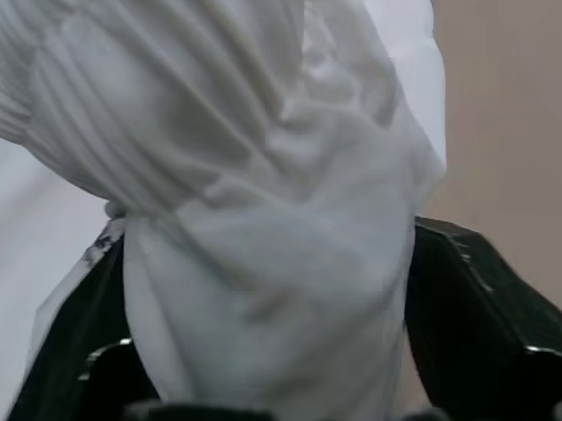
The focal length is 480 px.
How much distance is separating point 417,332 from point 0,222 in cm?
15.6

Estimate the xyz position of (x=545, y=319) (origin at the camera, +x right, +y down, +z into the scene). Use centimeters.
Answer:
(3.4, 1.4, 6.4)

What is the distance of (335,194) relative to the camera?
0.064 metres

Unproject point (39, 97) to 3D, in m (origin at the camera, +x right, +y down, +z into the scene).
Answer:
(-0.031, -0.015, 0.061)

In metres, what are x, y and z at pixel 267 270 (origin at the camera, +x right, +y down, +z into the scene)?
(-0.002, 0.007, 0.058)

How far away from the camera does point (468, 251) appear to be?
0.070 m

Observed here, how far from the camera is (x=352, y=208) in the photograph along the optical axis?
6.5 cm

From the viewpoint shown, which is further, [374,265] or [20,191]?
[20,191]

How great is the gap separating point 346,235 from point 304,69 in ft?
0.077

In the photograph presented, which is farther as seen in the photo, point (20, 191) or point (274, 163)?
point (20, 191)

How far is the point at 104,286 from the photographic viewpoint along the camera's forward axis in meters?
0.060

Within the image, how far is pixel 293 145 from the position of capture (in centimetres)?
6.2

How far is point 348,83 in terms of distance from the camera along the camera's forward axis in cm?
6.9

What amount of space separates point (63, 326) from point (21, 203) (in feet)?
0.443

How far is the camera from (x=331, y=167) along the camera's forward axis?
64mm

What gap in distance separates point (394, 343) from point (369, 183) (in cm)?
2.3

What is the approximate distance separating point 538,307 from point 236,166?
44mm

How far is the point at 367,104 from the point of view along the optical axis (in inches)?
2.74

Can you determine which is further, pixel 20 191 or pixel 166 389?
pixel 20 191

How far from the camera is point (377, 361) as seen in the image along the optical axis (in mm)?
68
